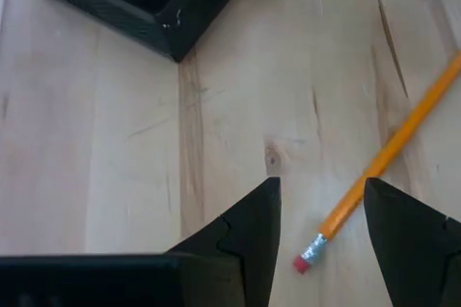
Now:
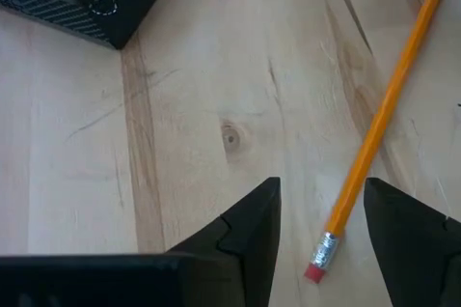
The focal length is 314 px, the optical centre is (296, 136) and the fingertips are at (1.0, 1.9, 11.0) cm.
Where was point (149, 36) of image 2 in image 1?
[204, 52]
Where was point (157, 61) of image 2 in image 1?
[211, 78]
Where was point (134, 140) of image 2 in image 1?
[185, 150]
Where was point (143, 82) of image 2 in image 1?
[197, 96]
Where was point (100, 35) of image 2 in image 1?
[166, 50]
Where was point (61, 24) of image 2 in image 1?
[130, 33]
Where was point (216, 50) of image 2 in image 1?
[265, 77]
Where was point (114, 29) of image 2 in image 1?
[177, 45]
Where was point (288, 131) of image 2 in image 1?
[325, 160]
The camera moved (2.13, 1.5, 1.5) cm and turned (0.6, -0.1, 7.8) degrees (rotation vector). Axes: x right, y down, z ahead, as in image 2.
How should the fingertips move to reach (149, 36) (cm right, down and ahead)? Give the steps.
Same point in image 1: (204, 52)
Lens distortion: small
Without the rotation = (204, 52) rotated by (-0.6, 0.1, -7.8) degrees = (195, 69)
Parallax in x = 195 - 149 = 46 px
Pixels from centre = 195 - 296 = -101 px
Depth = (focal length * move right - pixels from centre * move ahead) / parallax = (314 * 2.13 - (-101) * 1.5) / 46 = (668.82 - (-151.5)) / 46 = 820.32 / 46 = 17.8 cm
Right of the camera = (x - centre x) * depth / focal length = (149 - 296) * 17.8 / 314 = -8.3 cm
Down from the camera = (y - centre y) * depth / focal length = (36 - 136) * 17.8 / 314 = -5.7 cm
From the fingertips = (right, down, depth) - fingertips = (-8.3, -5.7, 17.8) - (1.0, 1.9, 11.0) = (-9.3, -7.6, 6.8) cm
Between the fingers? no
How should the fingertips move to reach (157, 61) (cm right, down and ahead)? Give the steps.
Same point in image 1: (211, 78)
Lens distortion: small
Without the rotation = (211, 78) rotated by (-0.6, 0.1, -7.8) degrees = (205, 93)
Parallax in x = 205 - 157 = 48 px
Pixels from centre = 205 - 296 = -91 px
Depth = (focal length * move right - pixels from centre * move ahead) / parallax = (314 * 2.13 - (-91) * 1.5) / 48 = (668.82 - (-136.5)) / 48 = 805.32 / 48 = 16.8 cm
Right of the camera = (x - centre x) * depth / focal length = (157 - 296) * 16.8 / 314 = -7.4 cm
Down from the camera = (y - centre y) * depth / focal length = (61 - 136) * 16.8 / 314 = -4.0 cm
From the fingertips = (right, down, depth) - fingertips = (-7.4, -4.0, 16.8) - (1.0, 1.9, 11.0) = (-8.4, -5.9, 5.8) cm
Between the fingers? no
